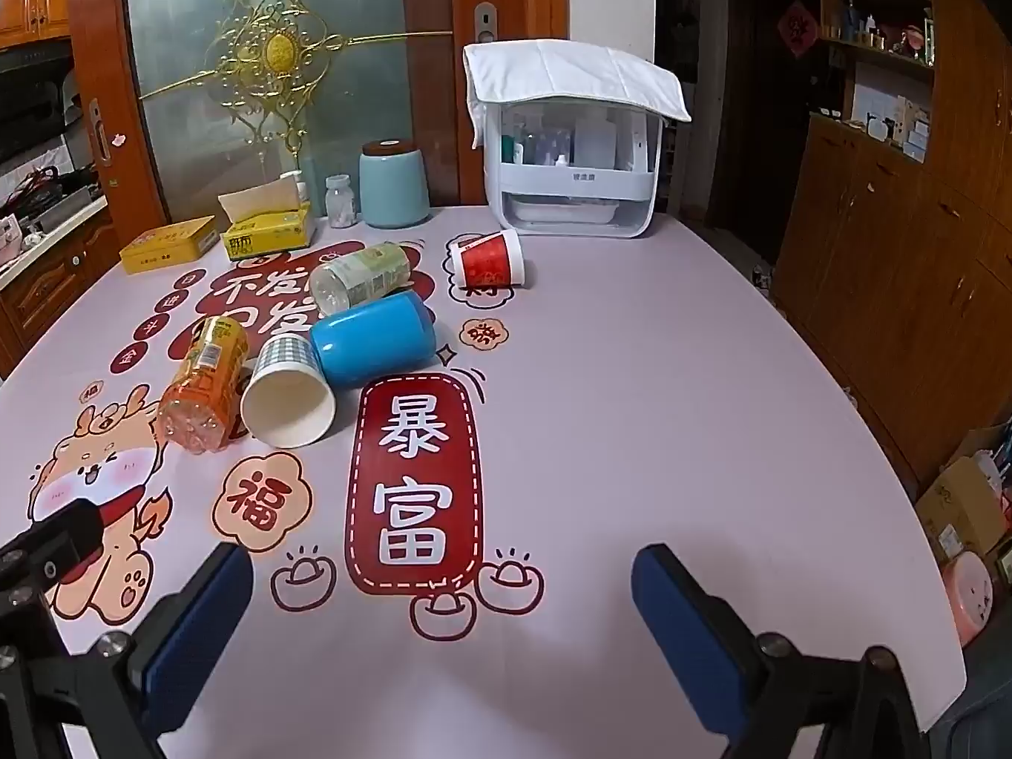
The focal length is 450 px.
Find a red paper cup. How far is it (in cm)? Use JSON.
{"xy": [492, 260], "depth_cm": 48.1}
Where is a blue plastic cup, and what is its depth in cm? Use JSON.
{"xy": [380, 337], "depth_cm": 37.6}
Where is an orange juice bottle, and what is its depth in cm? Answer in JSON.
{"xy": [199, 403], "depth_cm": 31.8}
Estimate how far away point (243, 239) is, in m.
0.614
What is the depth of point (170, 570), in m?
0.271
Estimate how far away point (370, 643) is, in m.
0.240
